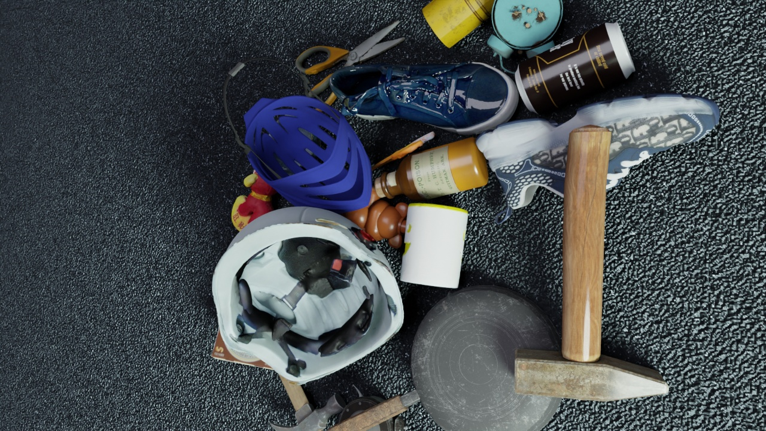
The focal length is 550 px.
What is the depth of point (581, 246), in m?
0.583
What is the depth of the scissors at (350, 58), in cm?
92.9
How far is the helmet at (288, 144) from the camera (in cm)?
77.2
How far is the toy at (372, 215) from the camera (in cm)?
82.7
